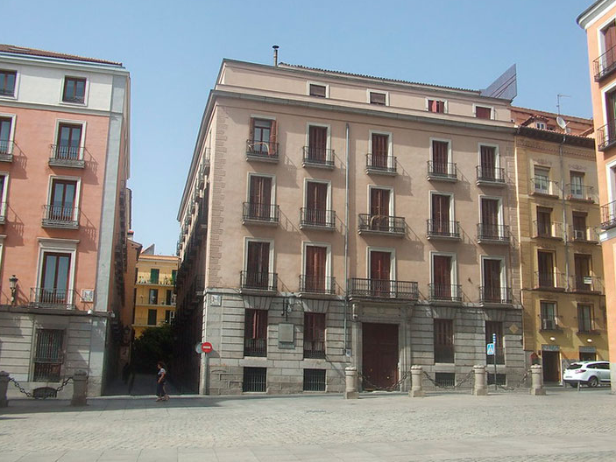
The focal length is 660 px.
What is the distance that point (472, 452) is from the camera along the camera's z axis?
1201 centimetres

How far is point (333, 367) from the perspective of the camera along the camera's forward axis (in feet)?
111

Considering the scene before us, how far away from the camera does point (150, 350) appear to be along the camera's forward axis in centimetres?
6762

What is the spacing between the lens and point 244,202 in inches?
1350

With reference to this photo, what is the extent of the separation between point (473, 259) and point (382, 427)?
75.5 ft

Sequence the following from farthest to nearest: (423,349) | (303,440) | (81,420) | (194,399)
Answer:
(423,349), (194,399), (81,420), (303,440)

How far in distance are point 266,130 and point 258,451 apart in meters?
25.3

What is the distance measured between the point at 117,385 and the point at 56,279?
14.1m

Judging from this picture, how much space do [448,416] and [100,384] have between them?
1827 centimetres

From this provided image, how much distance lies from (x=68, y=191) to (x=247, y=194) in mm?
8797

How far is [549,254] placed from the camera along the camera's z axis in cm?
3950

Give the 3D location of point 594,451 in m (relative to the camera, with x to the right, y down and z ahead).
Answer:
(5.19, 3.99, 11.98)

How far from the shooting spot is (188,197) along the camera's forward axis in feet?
185

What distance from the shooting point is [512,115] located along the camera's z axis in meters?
45.6

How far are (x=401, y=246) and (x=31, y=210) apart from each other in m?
19.0

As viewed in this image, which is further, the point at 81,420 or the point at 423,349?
the point at 423,349

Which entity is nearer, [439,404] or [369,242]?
[439,404]

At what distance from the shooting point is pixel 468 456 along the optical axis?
38.1 feet

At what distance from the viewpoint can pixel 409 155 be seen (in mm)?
37909

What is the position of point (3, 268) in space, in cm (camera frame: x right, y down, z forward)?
(-1403, 172, 3065)

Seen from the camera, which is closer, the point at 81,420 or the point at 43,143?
the point at 81,420

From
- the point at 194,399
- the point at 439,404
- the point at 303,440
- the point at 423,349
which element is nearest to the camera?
the point at 303,440

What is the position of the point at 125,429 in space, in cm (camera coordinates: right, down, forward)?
(-441, 480, 1606)
